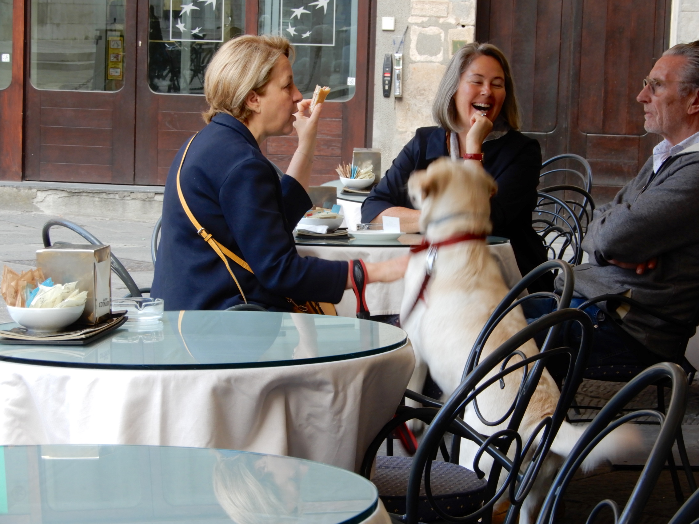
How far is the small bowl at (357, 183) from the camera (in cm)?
647.5
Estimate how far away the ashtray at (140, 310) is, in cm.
316.0
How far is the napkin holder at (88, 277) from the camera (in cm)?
303.4
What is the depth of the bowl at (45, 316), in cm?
291.0
